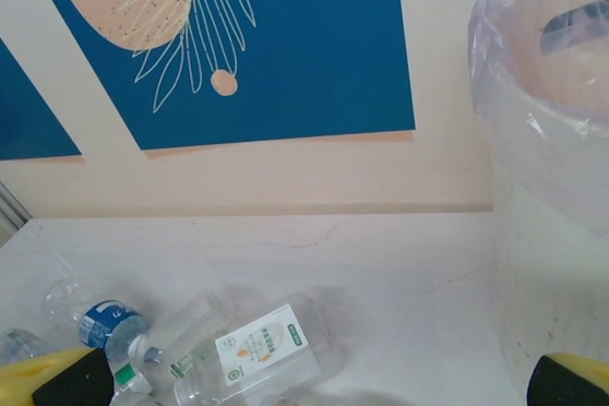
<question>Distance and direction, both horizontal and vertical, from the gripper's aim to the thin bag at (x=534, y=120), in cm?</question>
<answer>right 8.9 centimetres, up 2.9 centimetres</answer>
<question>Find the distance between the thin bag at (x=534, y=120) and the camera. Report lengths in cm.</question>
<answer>17.6 centimetres</answer>
